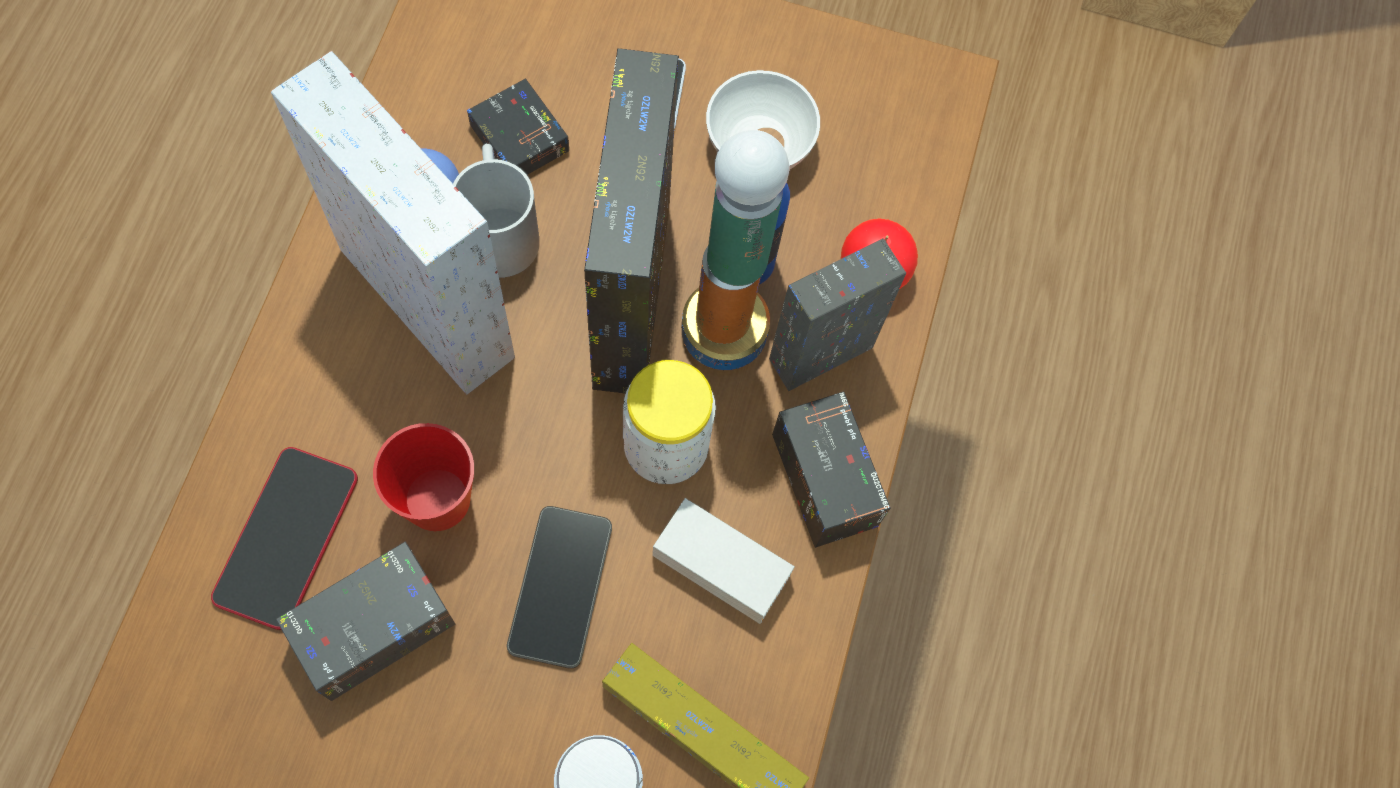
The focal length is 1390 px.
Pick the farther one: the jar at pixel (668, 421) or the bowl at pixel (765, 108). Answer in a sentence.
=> Checking the jar at pixel (668, 421) against the bowl at pixel (765, 108), the farther from the camera turns out to be the bowl.
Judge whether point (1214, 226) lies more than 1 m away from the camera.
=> yes
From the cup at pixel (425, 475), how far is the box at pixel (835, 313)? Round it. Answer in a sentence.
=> The segment joining the cup at pixel (425, 475) and the box at pixel (835, 313) has a length of 0.4 m.
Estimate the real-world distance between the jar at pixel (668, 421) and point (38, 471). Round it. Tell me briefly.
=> Straight-line distance, the jar at pixel (668, 421) to point (38, 471): 1.4 m.
